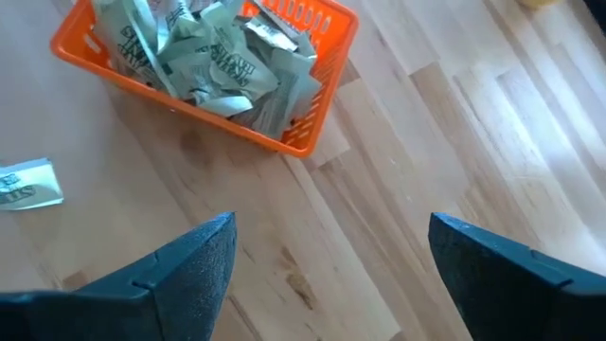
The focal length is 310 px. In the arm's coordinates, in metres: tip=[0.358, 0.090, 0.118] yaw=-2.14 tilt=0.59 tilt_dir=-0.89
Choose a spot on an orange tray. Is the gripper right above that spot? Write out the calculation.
Orange tray: pixel (320, 17)
Going straight down, the gripper lands at: (287, 229)
Offset right in the image ≈ 0.014 m
Offset up in the image ≈ 0.145 m
Image right, in the arm's axes = (cos(yaw), sin(yaw)) = (cos(-2.14), sin(-2.14)) = (-0.539, -0.842)
Image up, in the arm's axes = (-sin(yaw), cos(yaw)) = (0.842, -0.539)
Move = offset right × image right + offset up × image up = 0.014 × (-0.539, -0.842) + 0.145 × (0.842, -0.539) = (0.115, -0.090) m
New position = tip + move = (0.358, 0.090) + (0.115, -0.090) = (0.473, 0.000) m
Distance to move = √(0.115² + (-0.090)²) = 0.146 m
Lined up (within 0.02 m)? 0.146 ≥ 0.02, so no
